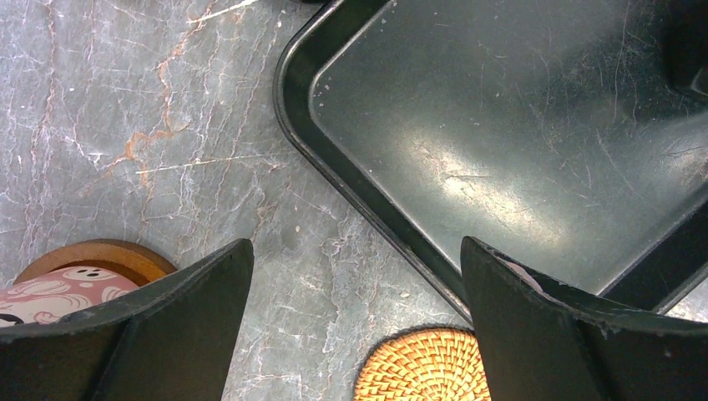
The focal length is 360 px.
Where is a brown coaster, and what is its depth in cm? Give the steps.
Pixel: (108, 255)
Endpoints: (34, 261), (171, 263)
Size in pixels = √((171 − 34)² + (263 − 261)²) = 137 px
Actual size ≈ 7.3 cm
Depth = focal length × actual size ÷ size in pixels = 360 × 7.3 ÷ 137 = 19.2 cm
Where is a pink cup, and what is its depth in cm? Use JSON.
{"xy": [50, 296], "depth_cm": 15.7}
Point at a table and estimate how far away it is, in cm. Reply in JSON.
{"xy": [167, 125], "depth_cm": 20.3}
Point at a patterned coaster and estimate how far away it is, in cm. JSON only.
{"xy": [426, 368], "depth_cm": 21.5}
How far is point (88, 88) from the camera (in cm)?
20.1
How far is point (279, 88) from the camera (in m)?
0.178
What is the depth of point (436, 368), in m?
0.215
